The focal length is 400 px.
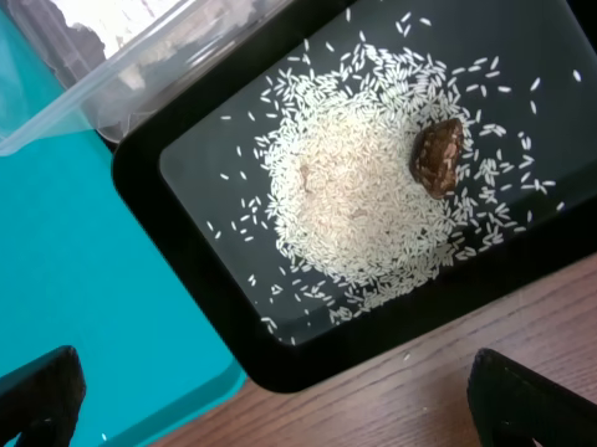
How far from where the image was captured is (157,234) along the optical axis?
9.67 inches

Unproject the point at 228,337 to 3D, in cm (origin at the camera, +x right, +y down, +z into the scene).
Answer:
(-4.5, 7.3, 25.5)

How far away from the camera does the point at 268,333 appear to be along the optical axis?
286 millimetres

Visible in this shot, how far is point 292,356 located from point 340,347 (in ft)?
0.119

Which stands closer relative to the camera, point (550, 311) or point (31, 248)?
point (550, 311)

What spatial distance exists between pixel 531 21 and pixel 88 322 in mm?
353

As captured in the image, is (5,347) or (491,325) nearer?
(491,325)

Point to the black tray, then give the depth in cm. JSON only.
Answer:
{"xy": [576, 87], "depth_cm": 22.4}

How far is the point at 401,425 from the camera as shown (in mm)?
296

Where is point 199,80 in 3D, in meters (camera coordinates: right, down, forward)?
(-0.053, -0.078, 0.215)

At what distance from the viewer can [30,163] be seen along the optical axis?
0.920 feet

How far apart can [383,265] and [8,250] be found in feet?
0.935

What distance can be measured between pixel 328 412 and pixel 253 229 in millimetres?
151

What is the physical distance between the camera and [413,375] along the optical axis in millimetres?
284

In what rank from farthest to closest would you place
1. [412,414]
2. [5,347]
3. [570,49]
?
1. [5,347]
2. [412,414]
3. [570,49]

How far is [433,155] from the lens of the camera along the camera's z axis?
0.744 ft

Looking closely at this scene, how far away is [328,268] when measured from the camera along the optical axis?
269 mm

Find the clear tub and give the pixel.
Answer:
(42,87)

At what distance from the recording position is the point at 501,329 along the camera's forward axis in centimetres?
26.7

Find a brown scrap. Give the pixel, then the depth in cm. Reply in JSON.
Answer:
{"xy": [439, 154], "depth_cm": 22.5}
